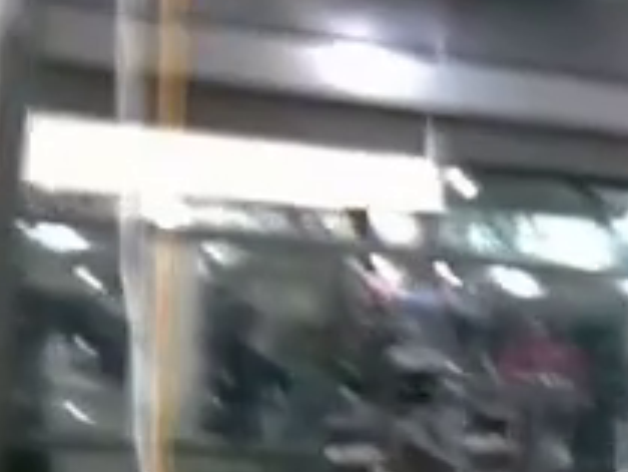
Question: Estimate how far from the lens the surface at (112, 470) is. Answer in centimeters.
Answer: about 429.6 cm

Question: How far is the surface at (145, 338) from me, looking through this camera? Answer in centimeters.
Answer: about 433.1 cm

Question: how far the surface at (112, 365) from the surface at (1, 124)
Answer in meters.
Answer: about 1.015 m

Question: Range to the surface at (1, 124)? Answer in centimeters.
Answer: about 407.7 cm

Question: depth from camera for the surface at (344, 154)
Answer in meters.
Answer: about 4.251 m

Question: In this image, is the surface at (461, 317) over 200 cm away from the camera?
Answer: yes

